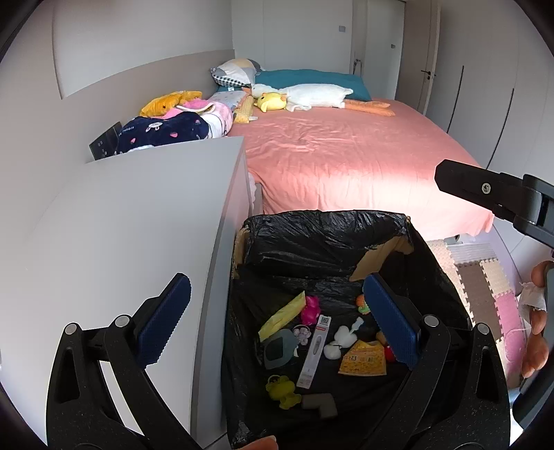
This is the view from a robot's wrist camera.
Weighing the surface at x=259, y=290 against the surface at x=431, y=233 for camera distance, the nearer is the surface at x=259, y=290.
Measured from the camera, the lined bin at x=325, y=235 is 37.3cm away.
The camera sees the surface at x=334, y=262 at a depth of 43.9cm.
